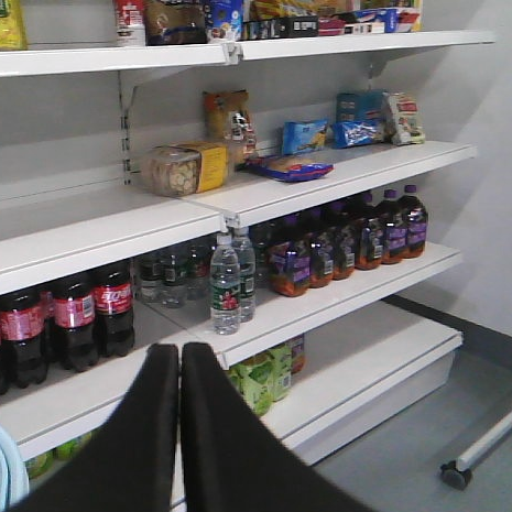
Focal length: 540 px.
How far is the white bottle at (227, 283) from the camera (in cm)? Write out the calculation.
Physical span ≈ 6.0 cm
Endpoints: (210, 283), (239, 283)
Span in the image = 239 - 210 = 29 px
Distance from the camera = focal length × physical span / span in the image = 540 × 6.0 / 29 = 111.7 cm
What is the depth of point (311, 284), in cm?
135.5
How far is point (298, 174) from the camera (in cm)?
115.2
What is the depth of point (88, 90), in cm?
114.8
